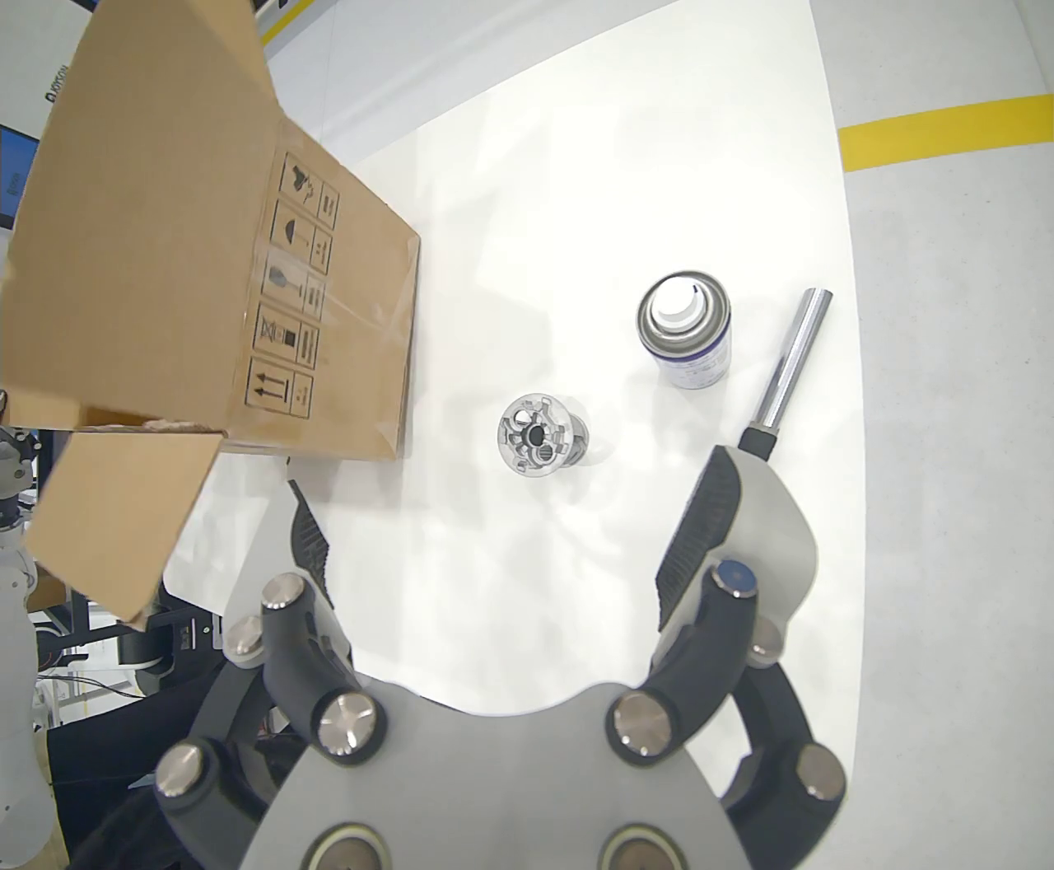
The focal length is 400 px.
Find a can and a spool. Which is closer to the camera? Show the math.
Can: at (686, 328), depth: about 18.6 cm
Spool: at (538, 432), depth: about 27.6 cm
Comparison: 18.6 < 27.6
Closer to the camera: can
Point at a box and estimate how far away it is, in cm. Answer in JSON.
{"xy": [207, 272], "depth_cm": 24.5}
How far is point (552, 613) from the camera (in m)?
0.324
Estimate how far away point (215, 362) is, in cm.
25.6
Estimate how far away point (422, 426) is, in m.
0.401
